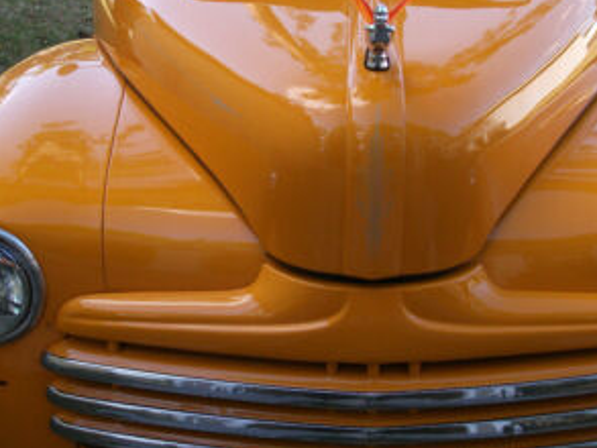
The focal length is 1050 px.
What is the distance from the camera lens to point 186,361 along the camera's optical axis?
2183 millimetres

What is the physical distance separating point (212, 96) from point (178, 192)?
24cm

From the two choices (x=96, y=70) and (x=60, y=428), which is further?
(x=96, y=70)

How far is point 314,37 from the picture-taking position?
7.69ft

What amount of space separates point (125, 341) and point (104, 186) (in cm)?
34

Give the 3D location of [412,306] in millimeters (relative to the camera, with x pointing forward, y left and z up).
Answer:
(2113, -227, -163)

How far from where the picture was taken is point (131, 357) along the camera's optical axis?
7.23ft

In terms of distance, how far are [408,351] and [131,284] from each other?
588 millimetres

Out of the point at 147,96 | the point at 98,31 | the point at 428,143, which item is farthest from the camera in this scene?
the point at 98,31

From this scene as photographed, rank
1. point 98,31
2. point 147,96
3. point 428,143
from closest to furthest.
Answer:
point 428,143, point 147,96, point 98,31

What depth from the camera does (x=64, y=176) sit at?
90.8 inches

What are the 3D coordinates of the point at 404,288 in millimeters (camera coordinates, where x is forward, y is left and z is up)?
(2121, -212, -127)

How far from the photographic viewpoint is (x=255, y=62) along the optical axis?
2326 millimetres

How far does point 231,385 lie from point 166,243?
32 cm

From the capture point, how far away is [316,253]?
7.00ft

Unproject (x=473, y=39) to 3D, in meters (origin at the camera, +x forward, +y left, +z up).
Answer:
(2.35, -0.39, 0.42)

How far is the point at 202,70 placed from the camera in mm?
2394

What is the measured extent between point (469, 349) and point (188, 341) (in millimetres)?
565

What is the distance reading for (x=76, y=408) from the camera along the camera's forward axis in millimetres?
2245

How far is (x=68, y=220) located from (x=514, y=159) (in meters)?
0.95

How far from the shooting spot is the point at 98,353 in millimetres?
2220

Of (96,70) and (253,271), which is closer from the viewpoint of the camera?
(253,271)

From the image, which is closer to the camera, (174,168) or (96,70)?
(174,168)
